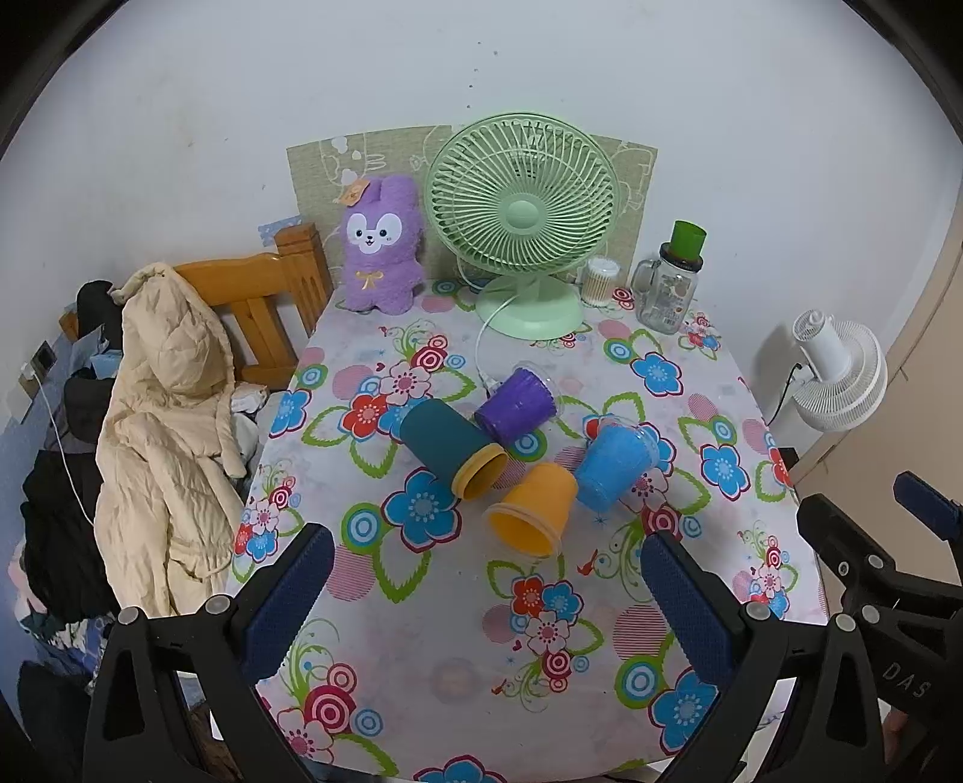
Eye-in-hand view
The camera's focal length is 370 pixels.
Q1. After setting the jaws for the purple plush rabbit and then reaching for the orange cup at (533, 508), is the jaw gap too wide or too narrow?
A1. too wide

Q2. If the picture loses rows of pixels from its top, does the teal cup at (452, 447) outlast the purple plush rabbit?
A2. yes

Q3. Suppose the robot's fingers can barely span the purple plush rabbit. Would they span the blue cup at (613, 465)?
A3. yes

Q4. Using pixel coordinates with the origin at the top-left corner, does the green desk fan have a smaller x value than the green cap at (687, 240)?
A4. yes

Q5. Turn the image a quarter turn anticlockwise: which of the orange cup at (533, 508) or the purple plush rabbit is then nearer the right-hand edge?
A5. the orange cup

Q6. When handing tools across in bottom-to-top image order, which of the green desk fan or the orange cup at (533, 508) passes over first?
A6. the orange cup

